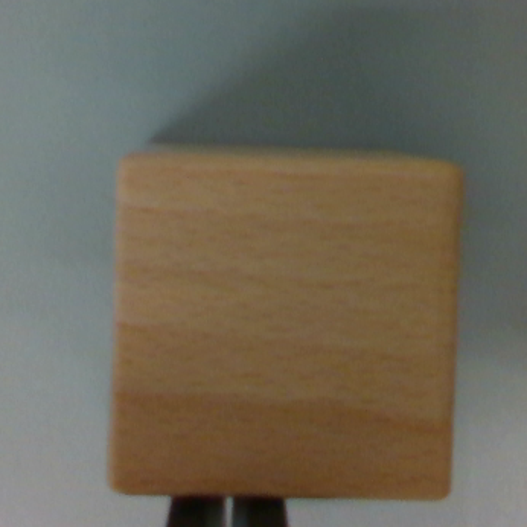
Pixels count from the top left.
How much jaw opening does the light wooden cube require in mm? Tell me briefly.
From the image, the width of the light wooden cube is estimated at 43 millimeters.
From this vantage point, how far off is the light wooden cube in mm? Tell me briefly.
Relative to the camera, the light wooden cube sits at a depth of 116 millimeters.
